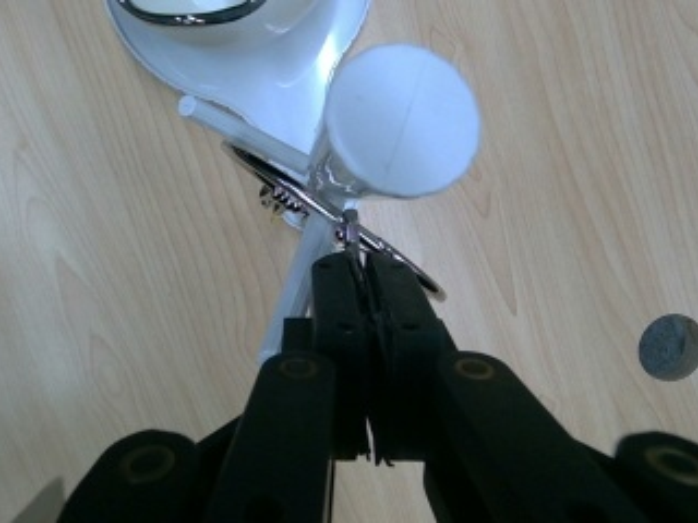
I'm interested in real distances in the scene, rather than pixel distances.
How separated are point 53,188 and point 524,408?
1.058 ft

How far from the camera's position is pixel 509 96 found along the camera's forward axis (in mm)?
325

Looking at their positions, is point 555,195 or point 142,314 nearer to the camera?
point 142,314

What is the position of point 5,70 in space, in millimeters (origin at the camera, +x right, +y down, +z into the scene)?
(-217, -121, 283)

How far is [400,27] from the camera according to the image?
31.1 cm

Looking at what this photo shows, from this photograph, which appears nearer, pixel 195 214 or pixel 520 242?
pixel 195 214

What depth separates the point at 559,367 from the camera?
0.349 m

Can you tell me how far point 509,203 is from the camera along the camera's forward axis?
332mm

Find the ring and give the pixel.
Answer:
(345, 223)

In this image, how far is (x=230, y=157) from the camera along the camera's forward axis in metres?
0.306

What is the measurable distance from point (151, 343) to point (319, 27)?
23.5 centimetres

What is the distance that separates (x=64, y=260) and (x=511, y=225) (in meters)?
0.301

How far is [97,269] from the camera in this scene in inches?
11.89

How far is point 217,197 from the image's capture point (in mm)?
307

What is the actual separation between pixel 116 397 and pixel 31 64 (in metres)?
0.224

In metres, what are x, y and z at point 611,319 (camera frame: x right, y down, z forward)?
(0.186, 0.041, 0.350)

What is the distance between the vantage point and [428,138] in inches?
2.18

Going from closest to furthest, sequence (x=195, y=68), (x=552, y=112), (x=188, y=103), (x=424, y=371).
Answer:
(x=424, y=371), (x=188, y=103), (x=195, y=68), (x=552, y=112)
